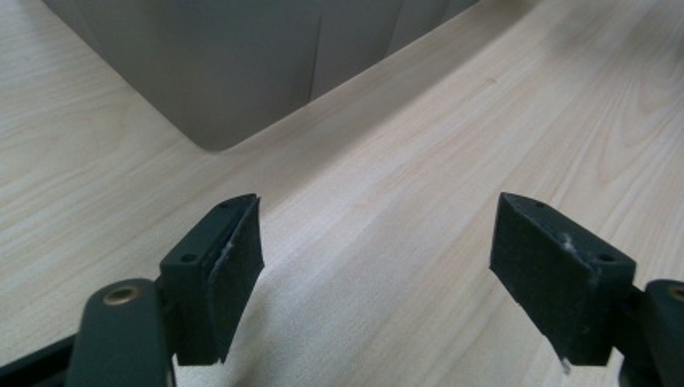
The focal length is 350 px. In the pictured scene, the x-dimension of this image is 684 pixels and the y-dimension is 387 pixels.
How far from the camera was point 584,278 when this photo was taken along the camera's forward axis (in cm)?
6.6

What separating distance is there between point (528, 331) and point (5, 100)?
0.768 ft

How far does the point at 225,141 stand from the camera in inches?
5.84

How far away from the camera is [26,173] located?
0.13 m

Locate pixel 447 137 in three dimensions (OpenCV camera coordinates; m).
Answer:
(0.054, -0.029, 0.180)

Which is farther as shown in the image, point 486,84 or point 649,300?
point 486,84

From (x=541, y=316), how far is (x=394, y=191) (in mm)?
86

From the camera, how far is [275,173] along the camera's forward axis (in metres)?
0.15

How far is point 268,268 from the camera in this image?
0.424 ft

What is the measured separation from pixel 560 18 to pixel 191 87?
0.948 ft

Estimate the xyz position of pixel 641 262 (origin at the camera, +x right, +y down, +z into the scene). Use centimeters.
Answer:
(13.5, 3.1, 15.6)

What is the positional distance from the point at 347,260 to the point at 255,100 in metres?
0.07

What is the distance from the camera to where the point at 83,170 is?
0.14m

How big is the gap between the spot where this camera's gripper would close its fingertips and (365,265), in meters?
0.03

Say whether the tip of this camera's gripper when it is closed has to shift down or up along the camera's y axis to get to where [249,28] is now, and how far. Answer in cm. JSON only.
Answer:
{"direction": "up", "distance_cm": 6.1}

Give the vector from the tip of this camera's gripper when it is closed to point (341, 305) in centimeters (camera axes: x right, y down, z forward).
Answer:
(-1.0, 3.3, 1.2)

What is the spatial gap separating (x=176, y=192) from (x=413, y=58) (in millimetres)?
155

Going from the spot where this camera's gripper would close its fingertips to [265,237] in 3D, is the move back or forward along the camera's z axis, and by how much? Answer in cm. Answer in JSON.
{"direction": "forward", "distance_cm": 2.2}

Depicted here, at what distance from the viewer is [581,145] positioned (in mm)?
194

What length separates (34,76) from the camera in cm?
15.9

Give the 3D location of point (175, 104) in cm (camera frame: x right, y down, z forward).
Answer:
(-6.5, -3.5, 13.4)

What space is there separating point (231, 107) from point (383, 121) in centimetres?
7.7

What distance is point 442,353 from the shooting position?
122 mm

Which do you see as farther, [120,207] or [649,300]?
[120,207]

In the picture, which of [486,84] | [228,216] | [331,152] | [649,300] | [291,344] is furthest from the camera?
[486,84]

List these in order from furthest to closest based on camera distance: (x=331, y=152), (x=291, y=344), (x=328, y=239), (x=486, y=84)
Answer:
(x=486, y=84) → (x=331, y=152) → (x=328, y=239) → (x=291, y=344)

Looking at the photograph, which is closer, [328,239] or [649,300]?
[649,300]
